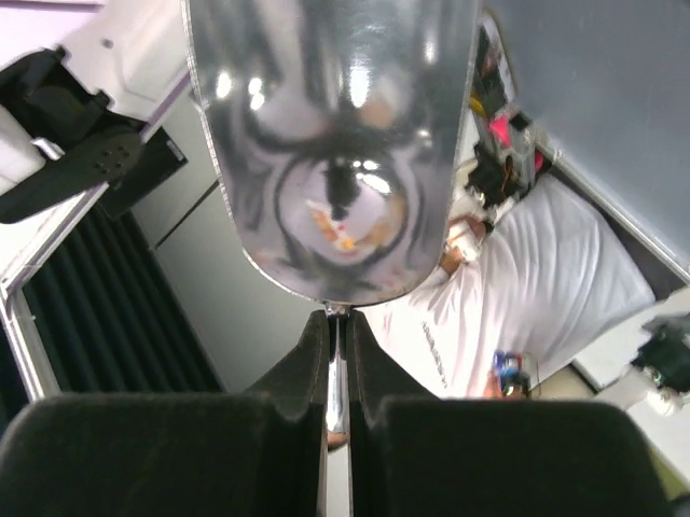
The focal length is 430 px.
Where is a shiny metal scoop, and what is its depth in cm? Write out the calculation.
Position in the image: (334, 99)
Edges: (211, 152), (454, 152)
Size in pixels = 454 - 211 = 243 px
Real size ~ 6.0 cm
Depth = focal length * real size / size in pixels = 430 * 6.0 / 243 = 10.6 cm
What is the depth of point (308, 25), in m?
0.09
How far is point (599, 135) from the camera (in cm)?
50.8
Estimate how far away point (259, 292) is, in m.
2.98
